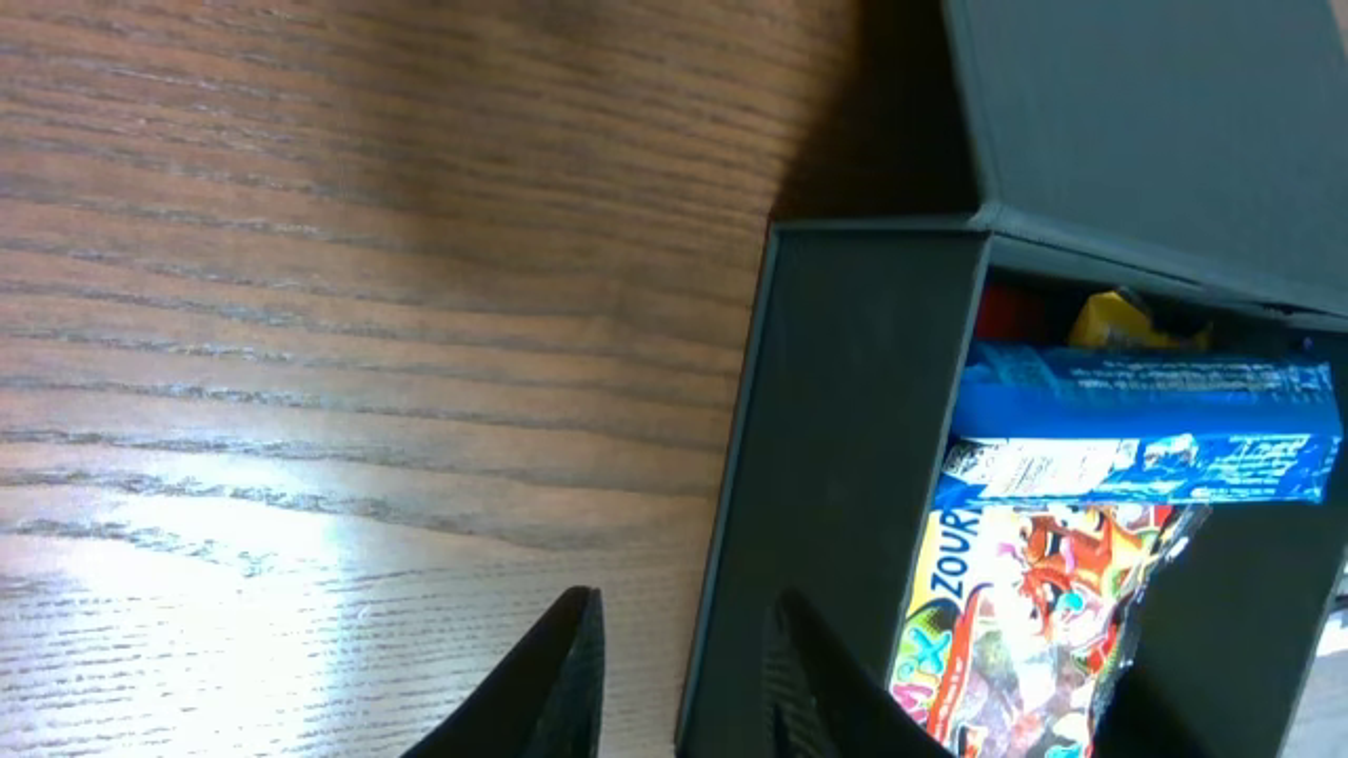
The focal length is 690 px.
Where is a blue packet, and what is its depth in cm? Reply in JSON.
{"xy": [1083, 424], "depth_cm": 16.3}
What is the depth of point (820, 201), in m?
0.21
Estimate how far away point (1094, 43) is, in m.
0.17
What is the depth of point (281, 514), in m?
0.17
